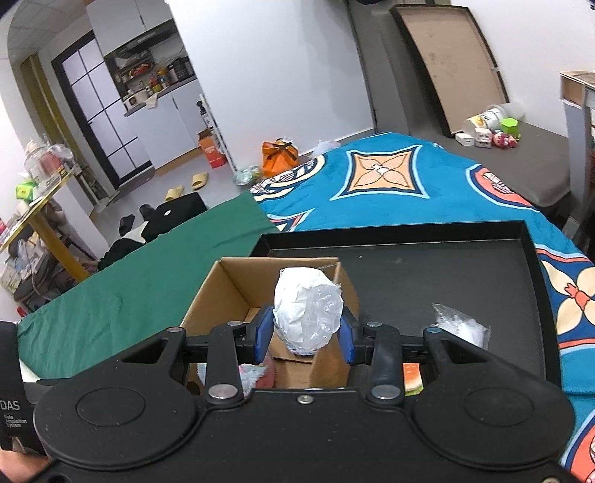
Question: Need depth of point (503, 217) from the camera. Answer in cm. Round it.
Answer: 33 centimeters.

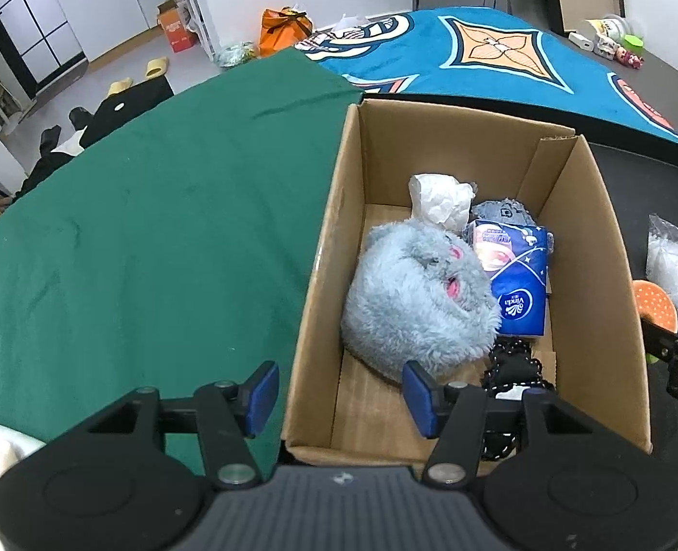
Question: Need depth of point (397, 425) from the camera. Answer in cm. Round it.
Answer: 19 centimeters.

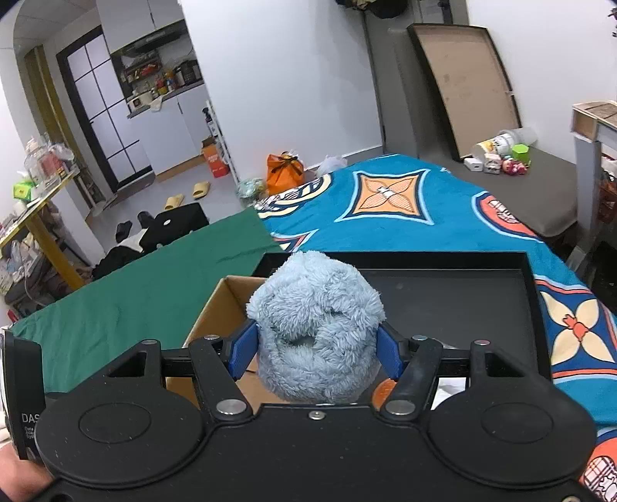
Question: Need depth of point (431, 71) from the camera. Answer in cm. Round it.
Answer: 57 centimeters.

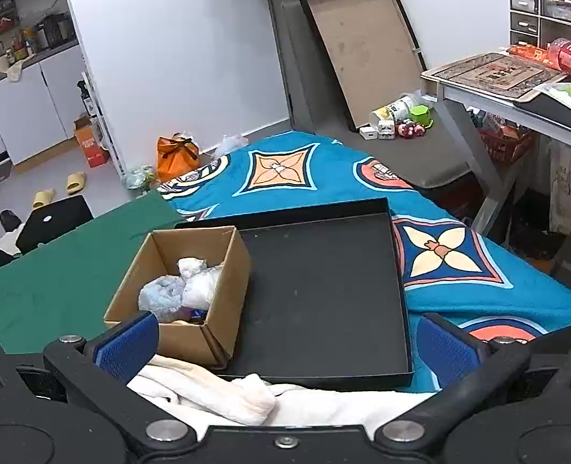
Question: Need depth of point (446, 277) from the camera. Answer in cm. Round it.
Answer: 54 centimeters.

